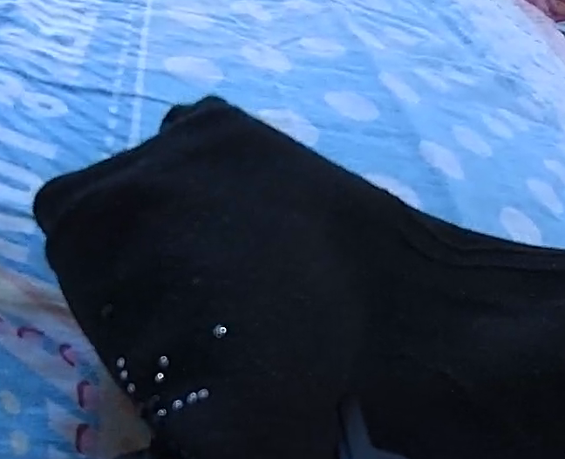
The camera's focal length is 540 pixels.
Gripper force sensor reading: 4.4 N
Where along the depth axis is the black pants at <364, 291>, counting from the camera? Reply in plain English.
From the lens, the black pants at <364, 291> is about 13.3 cm away.

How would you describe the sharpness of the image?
The image is somewhat soft, with little fine detail visible.

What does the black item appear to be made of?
The black item appears to be made of soft fabric.

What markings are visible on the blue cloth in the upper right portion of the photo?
The blue cloth bears pale, oval-shaped spots in that area.

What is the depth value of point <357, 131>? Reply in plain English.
The z-distance from the camera to point <357, 131> is 27.8 cm.

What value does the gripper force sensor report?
The gripper force sensor reports 4.4 N.

